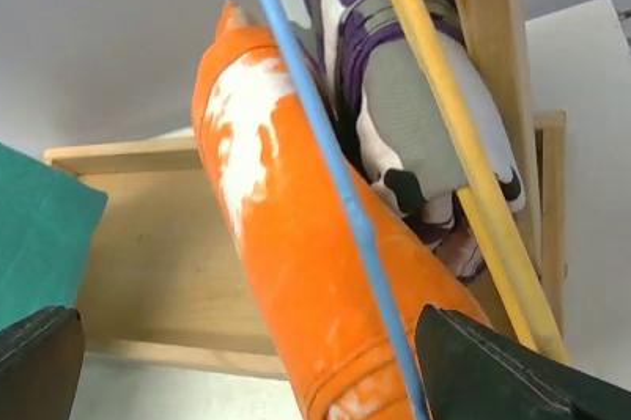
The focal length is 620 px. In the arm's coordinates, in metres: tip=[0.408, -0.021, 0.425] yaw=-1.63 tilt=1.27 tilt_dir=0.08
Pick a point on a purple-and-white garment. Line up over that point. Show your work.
Purple-and-white garment: at (391, 131)
Going straight down, the gripper lands at: (314, 350)
Error right in the image ≈ 0.030 m
Error up in the image ≈ 0.076 m
Image right, in the arm's axes = (cos(yaw), sin(yaw)) = (cos(-1.63), sin(-1.63)) = (-0.059, -0.998)
Image up, in the arm's axes = (-sin(yaw), cos(yaw)) = (0.998, -0.059)
Move = error right × image right + error up × image up = 0.030 × (-0.059, -0.998) + 0.076 × (0.998, -0.059) = (0.074, -0.034) m
Target = tip + move = (0.408, -0.021) + (0.074, -0.034) = (0.482, -0.055) m
Distance to move = √(0.074² + (-0.034)²) = 0.081 m
Lined up already (within 0.02 m)? 0.081 ≥ 0.02, so no
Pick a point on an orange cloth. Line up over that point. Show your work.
Orange cloth: at (261, 159)
Going straight down, the gripper lands at: (314, 350)
Error right in the image ≈ -0.018 m
Error up in the image ≈ 0.072 m
Image right, in the arm's axes = (cos(yaw), sin(yaw)) = (cos(-1.63), sin(-1.63)) = (-0.059, -0.998)
Image up, in the arm's axes = (-sin(yaw), cos(yaw)) = (0.998, -0.059)
Move = error right × image right + error up × image up = -0.018 × (-0.059, -0.998) + 0.072 × (0.998, -0.059) = (0.073, 0.014) m
Target = tip + move = (0.408, -0.021) + (0.073, 0.014) = (0.481, -0.007) m
Distance to move = √(0.073² + 0.014²) = 0.074 m
Lined up already (within 0.02 m)? 0.074 ≥ 0.02, so no
